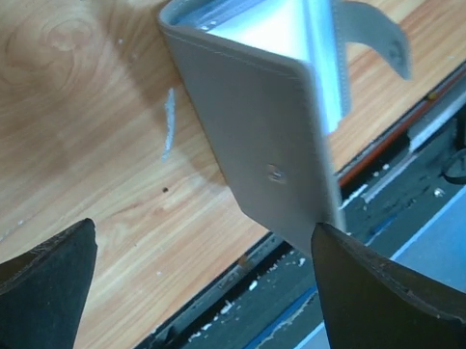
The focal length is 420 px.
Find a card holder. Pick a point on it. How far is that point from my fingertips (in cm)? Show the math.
Where the fingertips would meet: pixel (203, 231), depth: about 14.9 cm
Card holder: pixel (258, 26), depth: about 16.4 cm
Ahead = object depth - fingertip depth = 16.4 - 14.9 = 1.5 cm
Right of the fingertips: about 2.1 cm
Down from the fingertips: about -7.9 cm
Total distance = sqrt(ahead^2 + right^2 + down^2) = sqrt(1.5^2 + 2.1^2 + (-7.9)^2) = 8.3 cm
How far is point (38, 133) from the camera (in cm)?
15.4
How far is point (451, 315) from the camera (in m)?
0.072
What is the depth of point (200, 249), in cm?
23.6
